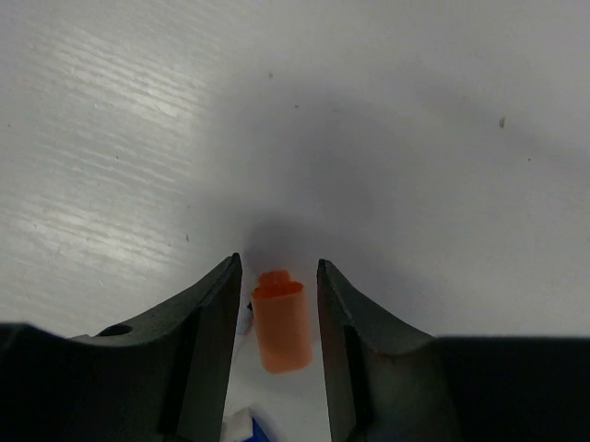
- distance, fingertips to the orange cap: 15 mm
